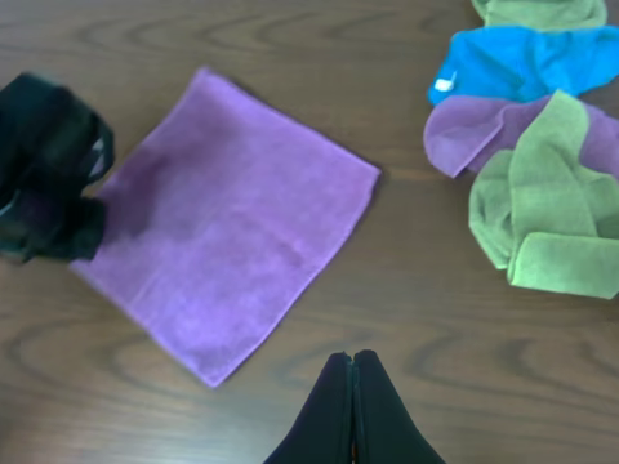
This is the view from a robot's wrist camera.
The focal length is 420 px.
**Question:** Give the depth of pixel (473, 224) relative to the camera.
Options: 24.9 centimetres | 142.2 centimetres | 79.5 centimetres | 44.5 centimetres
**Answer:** 44.5 centimetres

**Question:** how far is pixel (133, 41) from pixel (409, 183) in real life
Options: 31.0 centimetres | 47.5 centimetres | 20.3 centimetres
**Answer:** 47.5 centimetres

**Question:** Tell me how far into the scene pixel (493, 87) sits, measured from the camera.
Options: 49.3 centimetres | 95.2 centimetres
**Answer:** 49.3 centimetres

